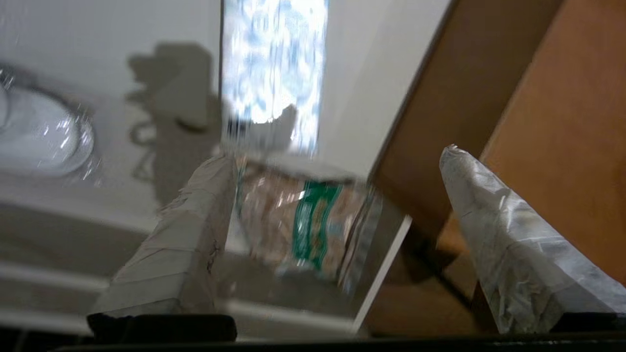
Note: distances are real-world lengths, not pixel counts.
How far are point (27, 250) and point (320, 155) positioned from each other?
17.85 inches

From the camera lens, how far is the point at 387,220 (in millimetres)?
559

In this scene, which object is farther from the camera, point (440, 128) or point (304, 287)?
point (304, 287)

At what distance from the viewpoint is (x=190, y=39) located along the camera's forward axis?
0.30m

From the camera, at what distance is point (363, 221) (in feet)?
2.01

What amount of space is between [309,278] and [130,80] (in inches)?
18.32

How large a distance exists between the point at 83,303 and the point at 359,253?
436 mm

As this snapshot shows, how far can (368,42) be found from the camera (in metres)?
0.34

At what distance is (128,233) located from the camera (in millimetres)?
560

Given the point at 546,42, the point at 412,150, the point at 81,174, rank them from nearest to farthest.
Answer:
1. the point at 546,42
2. the point at 412,150
3. the point at 81,174

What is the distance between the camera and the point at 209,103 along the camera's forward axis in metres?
0.32

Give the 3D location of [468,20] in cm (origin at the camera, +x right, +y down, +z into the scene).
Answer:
(15.9, -16.1, 32.4)

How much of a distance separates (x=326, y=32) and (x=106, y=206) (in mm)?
472

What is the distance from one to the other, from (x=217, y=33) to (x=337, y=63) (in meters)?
0.12

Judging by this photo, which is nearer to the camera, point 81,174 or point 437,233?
point 437,233

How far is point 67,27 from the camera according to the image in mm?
277

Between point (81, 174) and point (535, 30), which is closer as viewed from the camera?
point (535, 30)

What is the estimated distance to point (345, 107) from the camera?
0.36 metres

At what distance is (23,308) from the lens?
14.83 inches

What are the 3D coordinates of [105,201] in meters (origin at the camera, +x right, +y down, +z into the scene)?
(-0.356, 0.044, 0.536)

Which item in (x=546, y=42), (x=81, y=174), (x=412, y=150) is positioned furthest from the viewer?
(x=81, y=174)

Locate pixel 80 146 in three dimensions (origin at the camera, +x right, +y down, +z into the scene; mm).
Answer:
(-347, -44, 466)

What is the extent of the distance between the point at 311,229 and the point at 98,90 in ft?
1.30
